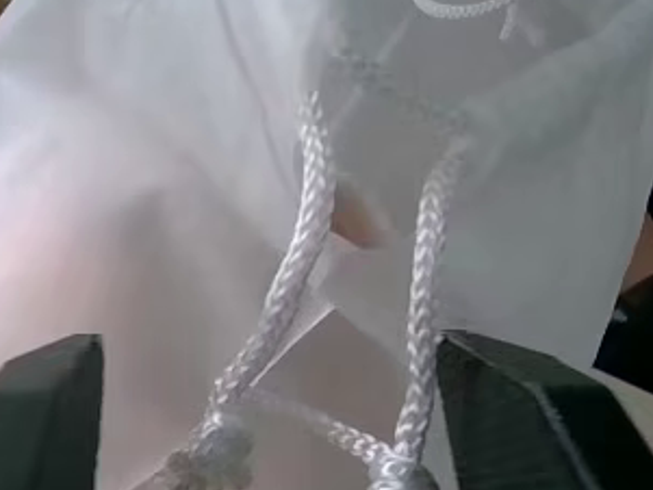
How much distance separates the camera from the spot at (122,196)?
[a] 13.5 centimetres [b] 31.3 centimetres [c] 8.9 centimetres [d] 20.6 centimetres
a

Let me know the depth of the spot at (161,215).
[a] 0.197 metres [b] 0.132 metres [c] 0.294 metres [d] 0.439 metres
b

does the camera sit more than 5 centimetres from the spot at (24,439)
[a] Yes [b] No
a

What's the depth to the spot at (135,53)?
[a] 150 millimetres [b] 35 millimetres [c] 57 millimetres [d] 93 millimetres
a

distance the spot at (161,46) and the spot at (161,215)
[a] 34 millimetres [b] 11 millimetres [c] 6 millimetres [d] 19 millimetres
a

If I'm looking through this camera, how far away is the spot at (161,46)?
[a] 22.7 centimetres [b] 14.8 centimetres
b

